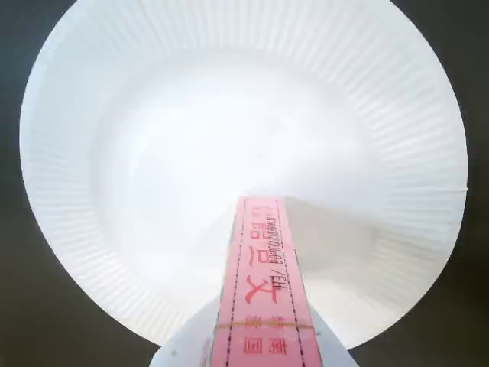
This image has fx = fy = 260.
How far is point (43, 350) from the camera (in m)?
0.178
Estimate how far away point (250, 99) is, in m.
0.103
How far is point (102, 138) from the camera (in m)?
0.113
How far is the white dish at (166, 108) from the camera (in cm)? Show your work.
Real size ≈ 18.0 cm
Opposite edges: (23, 173), (466, 173)
Apparent size = 466 - 23 = 443 px
Depth = focal length · real size / apparent size = 260 · 18.0 / 443 = 10.6 cm
